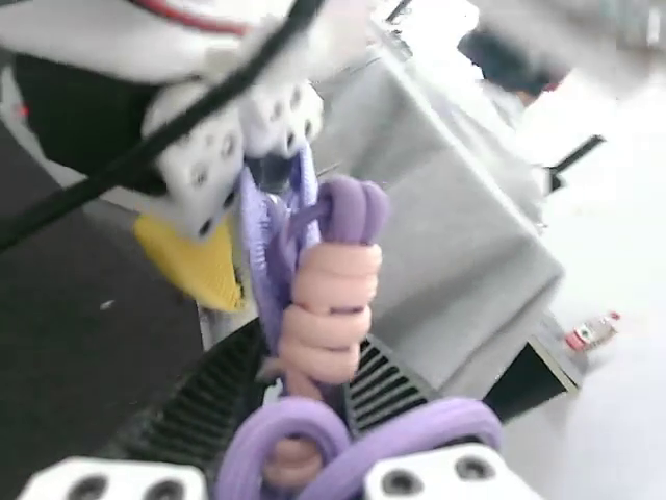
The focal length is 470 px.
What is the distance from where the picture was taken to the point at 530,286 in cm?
69.0

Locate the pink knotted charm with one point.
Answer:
[328,314]

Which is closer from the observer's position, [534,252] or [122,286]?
[122,286]

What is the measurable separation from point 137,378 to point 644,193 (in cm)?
210.8

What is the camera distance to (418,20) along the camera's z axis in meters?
2.613

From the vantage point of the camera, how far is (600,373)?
1594 mm

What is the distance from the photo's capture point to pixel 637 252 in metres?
1.847

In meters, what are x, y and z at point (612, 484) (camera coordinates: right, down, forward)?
(0.890, 0.749, 1.456)

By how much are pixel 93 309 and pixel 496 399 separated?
1.727 metres

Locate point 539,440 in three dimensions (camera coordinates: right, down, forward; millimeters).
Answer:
(735, 676, 1628)

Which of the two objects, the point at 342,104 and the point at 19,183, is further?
the point at 342,104

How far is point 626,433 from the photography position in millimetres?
1485

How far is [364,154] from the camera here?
73.6cm

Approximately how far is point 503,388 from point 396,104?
139.9cm

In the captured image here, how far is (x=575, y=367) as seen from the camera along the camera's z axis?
5.435 feet

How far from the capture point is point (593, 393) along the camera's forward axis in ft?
5.200

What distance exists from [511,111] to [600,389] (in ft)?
3.530

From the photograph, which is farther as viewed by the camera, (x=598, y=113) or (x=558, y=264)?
(x=598, y=113)
